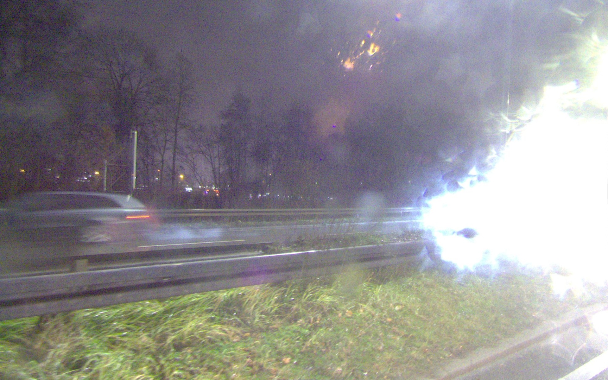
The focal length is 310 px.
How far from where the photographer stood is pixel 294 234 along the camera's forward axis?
13.9 ft

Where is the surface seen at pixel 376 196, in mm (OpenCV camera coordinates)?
(5561, 292, 24793)

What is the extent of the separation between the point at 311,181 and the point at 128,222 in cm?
1349

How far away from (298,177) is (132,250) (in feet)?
43.5

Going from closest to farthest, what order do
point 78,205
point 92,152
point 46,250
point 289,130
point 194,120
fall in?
point 46,250, point 78,205, point 92,152, point 289,130, point 194,120

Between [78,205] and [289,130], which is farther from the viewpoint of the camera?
[289,130]

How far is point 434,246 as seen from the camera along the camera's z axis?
4.89m

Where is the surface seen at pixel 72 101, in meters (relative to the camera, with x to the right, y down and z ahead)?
(-17.87, -6.69, 23.84)

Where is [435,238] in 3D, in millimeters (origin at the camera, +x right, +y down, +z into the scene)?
(1970, 678, 4760)

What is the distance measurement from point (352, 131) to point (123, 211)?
49622 mm

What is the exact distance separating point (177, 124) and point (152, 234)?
35500 mm

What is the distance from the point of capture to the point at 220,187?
1771 centimetres

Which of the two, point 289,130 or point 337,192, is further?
point 289,130

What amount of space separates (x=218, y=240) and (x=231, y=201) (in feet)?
28.4

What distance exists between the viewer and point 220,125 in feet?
135

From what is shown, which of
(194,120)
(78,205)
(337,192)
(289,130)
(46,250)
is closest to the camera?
(46,250)

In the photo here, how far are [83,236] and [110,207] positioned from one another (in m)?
0.99

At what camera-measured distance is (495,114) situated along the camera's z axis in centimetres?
617

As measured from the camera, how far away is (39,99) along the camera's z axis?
16900 millimetres

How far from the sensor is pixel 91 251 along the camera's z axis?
28.1 ft

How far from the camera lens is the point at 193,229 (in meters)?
10.4

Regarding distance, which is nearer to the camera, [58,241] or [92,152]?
[58,241]

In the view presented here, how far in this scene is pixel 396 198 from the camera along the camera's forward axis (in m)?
27.0
